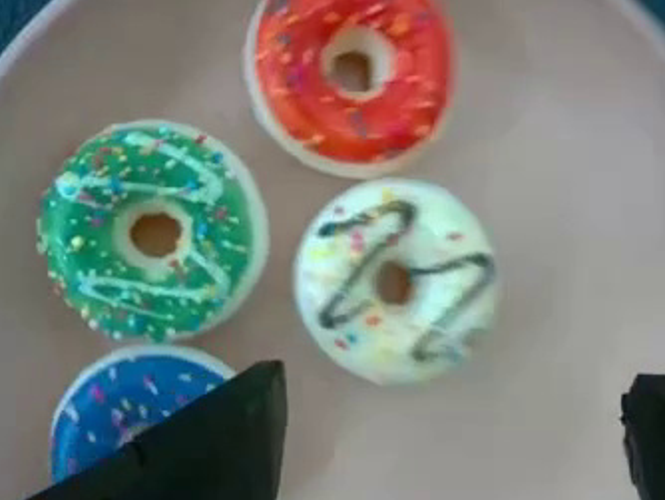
claw alignment to the dark drizzle at pixel <444, 267>	1 mm to the left, 8 mm up
claw alignment to the round pink plate at pixel <598, 216>	42 mm to the right, 13 mm up
forward reach from the gripper tips to the round pink plate at pixel <598, 216>	74 mm
